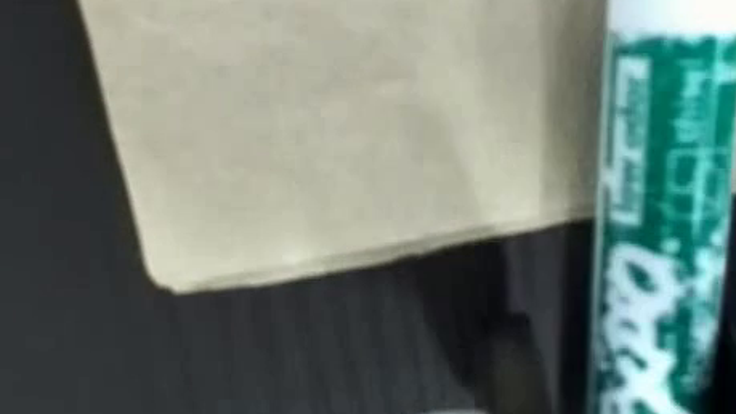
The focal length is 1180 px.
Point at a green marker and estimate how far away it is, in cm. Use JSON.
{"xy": [674, 129], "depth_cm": 14.2}
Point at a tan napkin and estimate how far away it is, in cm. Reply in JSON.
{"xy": [334, 52], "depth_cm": 16.1}
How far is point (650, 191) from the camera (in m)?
0.145
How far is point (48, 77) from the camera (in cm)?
16.8
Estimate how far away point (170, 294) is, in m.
0.175
